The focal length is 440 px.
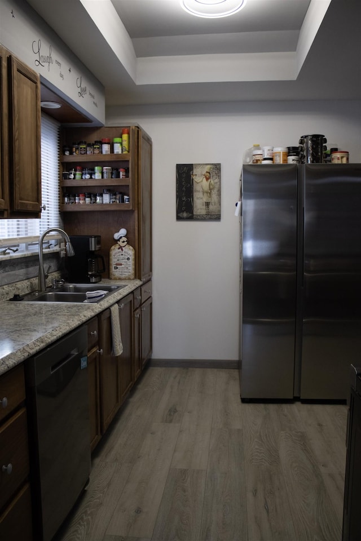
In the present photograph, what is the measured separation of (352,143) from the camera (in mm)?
4062

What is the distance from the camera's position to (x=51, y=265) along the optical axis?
347 cm

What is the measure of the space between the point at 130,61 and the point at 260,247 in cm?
172

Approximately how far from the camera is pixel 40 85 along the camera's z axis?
8.55ft

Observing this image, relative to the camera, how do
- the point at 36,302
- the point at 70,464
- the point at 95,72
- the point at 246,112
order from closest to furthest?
the point at 70,464 → the point at 36,302 → the point at 95,72 → the point at 246,112

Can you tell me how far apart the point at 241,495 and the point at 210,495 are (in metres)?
0.16

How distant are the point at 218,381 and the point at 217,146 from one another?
2.17 m

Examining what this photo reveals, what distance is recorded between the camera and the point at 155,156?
423cm

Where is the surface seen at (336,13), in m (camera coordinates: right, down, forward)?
(0.83, -1.38, 2.37)

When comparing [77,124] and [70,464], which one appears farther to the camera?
[77,124]

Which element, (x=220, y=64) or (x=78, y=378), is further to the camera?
(x=220, y=64)

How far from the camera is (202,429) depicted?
300cm

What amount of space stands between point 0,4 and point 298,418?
306 centimetres

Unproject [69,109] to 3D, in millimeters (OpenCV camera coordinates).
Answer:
(-794, -1148, 3160)

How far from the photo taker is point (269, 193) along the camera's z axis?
3332 millimetres

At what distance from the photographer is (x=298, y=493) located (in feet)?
7.43

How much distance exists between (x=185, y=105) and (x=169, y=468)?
124 inches

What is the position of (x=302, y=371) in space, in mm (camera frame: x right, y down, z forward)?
(948, 785, 3457)

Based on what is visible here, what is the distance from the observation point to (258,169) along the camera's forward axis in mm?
3316

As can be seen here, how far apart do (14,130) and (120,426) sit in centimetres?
199

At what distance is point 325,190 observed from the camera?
3.32 meters

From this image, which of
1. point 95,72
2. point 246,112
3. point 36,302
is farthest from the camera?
point 246,112

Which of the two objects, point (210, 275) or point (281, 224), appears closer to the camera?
point (281, 224)
